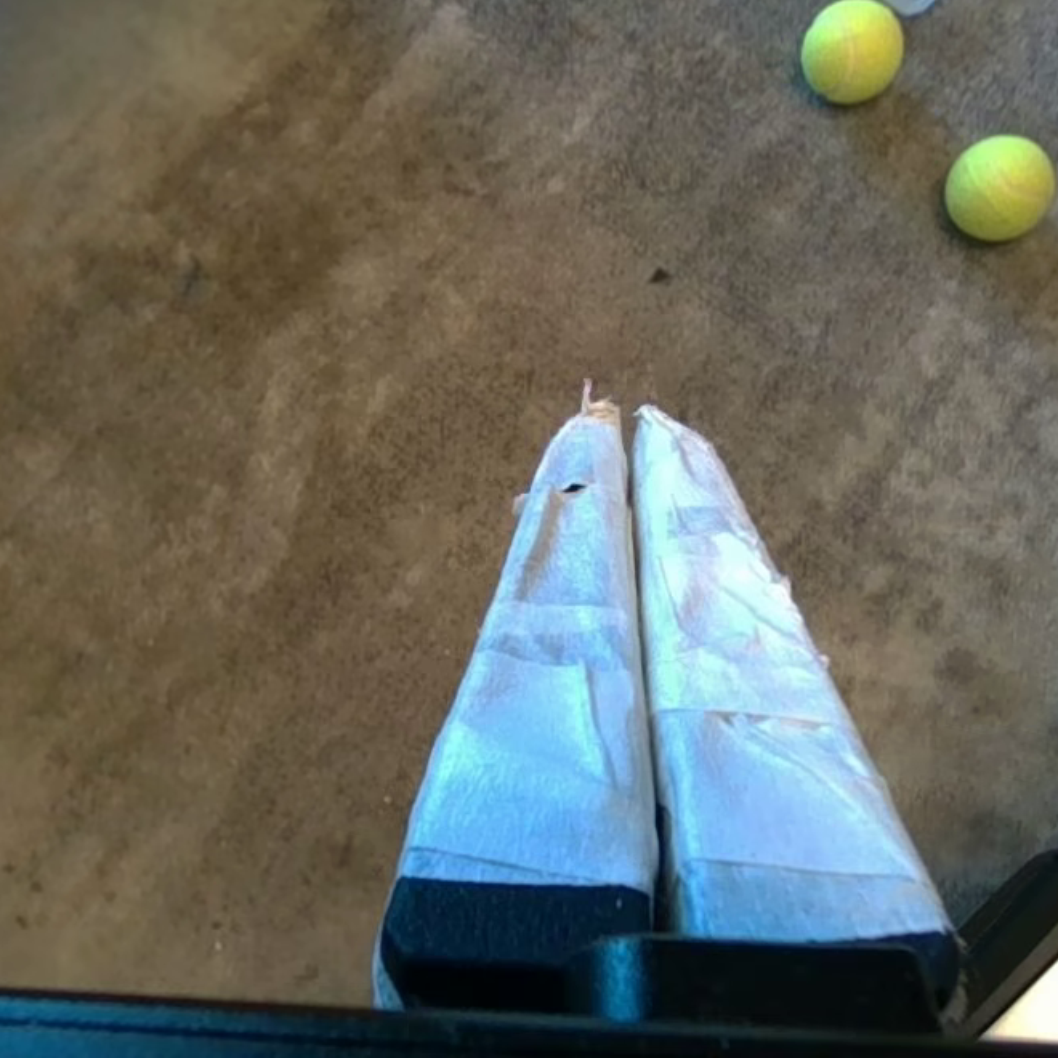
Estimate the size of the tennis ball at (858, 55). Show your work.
True size ≈ 6.5 cm
Edges: (817, 15), (887, 84)
Size in the image = √((887 − 817)² + (84 − 15)²) = 98 px
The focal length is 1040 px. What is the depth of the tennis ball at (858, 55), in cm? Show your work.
Depth = focal length × true size / size in the image = 1040 × 6.5 / 98 = 69.0 cm
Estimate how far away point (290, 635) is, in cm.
64.7
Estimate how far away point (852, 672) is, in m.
0.639
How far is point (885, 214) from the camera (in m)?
0.710
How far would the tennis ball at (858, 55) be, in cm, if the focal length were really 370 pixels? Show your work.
Depth = focal length × true size / size in the image = 370 × 6.5 / 98 = 24.5 cm
